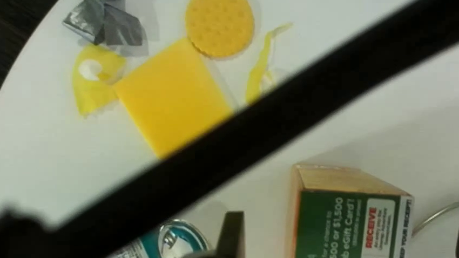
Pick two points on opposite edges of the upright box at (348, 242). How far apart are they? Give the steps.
Physical span ≈ 5.2 cm
Edge pixels: (287, 236), (406, 248)
Span in the image = √((406 − 287)² + (248 − 236)²) = 120 px
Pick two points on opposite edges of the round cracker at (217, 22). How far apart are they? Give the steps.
Physical span ≈ 4.9 cm
Edge pixels: (184, 22), (255, 22)
Span in the image = 255 − 184 = 71 px
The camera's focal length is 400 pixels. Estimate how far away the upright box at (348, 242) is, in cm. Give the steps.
Distance = focal length × physical span ÷ span in the image = 400 × 5.2 ÷ 120 = 17.3 cm
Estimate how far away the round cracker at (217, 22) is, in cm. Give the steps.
Distance = focal length × physical span ÷ span in the image = 400 × 4.9 ÷ 71 = 27.6 cm
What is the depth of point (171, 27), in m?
0.28
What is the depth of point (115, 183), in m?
0.30
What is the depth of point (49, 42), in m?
0.28
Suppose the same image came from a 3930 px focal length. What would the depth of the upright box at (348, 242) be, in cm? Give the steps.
Distance = focal length × physical span ÷ span in the image = 3930 × 5.2 ÷ 120 = 170.3 cm
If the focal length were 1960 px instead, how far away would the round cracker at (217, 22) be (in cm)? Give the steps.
Distance = focal length × physical span ÷ span in the image = 1960 × 4.9 ÷ 71 = 135.3 cm
